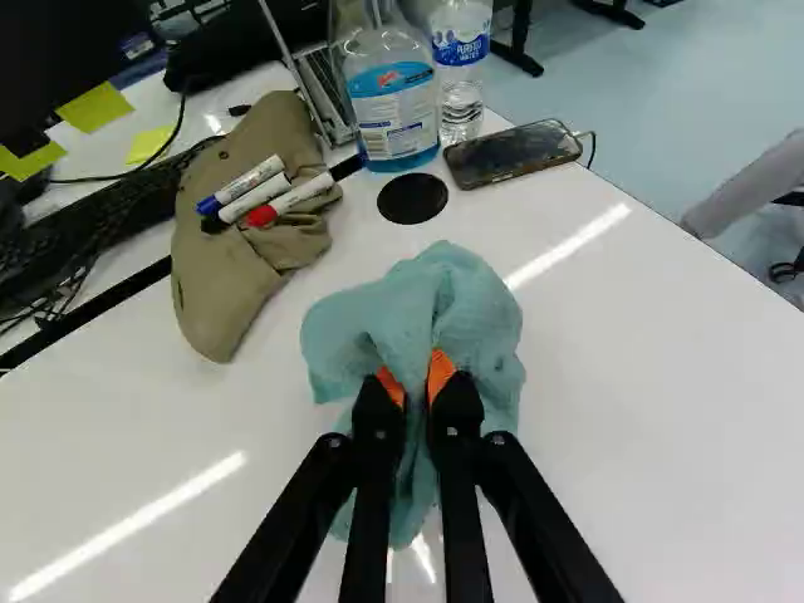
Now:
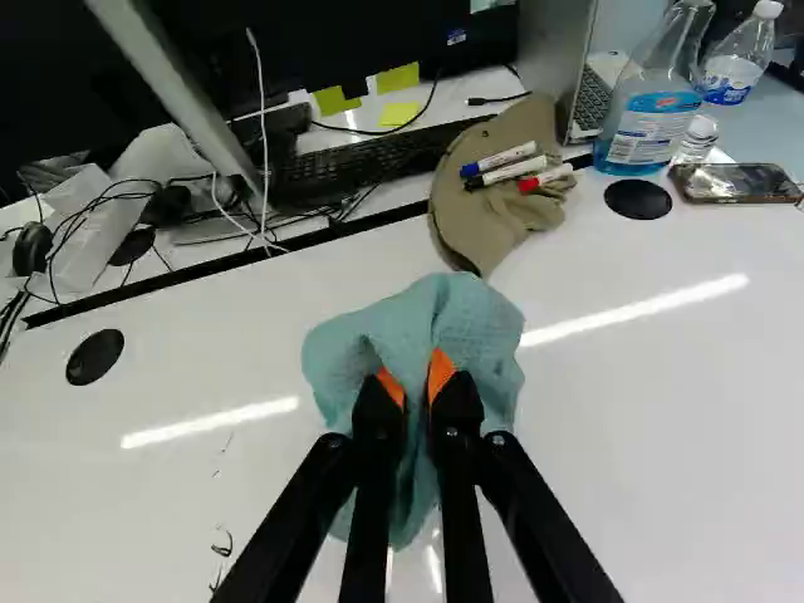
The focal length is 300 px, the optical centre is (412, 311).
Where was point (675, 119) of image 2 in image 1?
[410, 98]
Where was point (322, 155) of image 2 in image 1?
[35, 227]
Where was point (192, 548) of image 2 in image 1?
out of view
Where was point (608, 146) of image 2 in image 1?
[363, 143]
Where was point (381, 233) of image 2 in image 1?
[110, 318]
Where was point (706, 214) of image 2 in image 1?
[486, 197]
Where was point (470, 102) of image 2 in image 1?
[232, 112]
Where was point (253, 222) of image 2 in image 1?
out of view
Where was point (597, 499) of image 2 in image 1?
out of view
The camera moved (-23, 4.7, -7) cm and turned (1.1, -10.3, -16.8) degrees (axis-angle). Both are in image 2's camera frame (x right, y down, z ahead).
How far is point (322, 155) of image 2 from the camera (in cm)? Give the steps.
In image 1: (35, 227)
Lens distortion: too large to triangulate
Depth ≈ 56.4 cm
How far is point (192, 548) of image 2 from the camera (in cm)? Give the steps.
In image 1: out of view, so can't triangulate
Depth ≈ 28.6 cm
